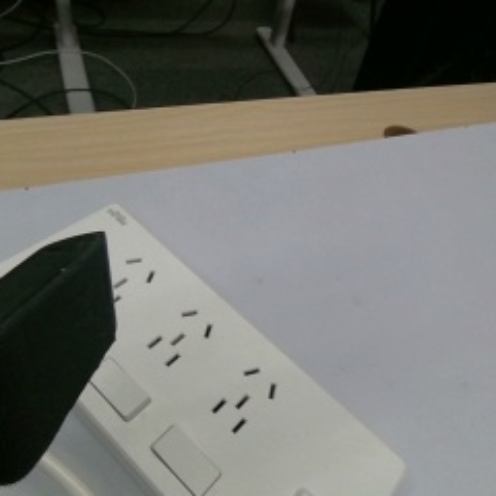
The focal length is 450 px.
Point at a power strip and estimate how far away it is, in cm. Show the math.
Pixel: (209, 412)
Endpoints: (121, 456), (244, 319)
Size in pixels = √((244 − 121)² + (456 − 319)²) = 184 px
True size ≈ 8.4 cm
Depth = focal length × true size / size in pixels = 450 × 8.4 / 184 = 20.5 cm
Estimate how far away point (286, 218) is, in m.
0.32
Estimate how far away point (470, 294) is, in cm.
31.6
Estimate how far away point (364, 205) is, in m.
0.35
